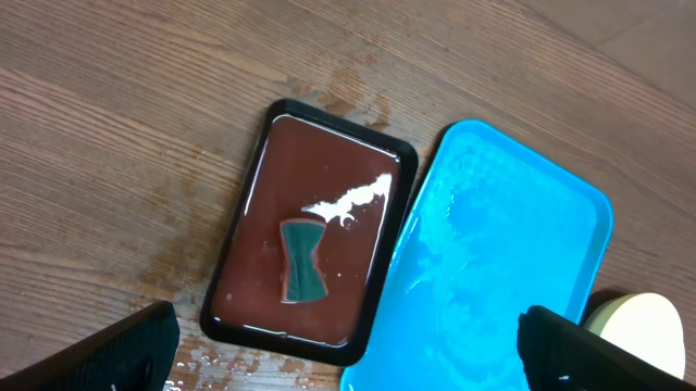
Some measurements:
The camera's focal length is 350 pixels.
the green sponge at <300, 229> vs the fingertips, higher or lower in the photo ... Higher.
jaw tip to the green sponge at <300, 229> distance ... 33.1 centimetres.
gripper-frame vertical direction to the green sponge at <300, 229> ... Down.
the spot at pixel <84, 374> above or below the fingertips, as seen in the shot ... Below.
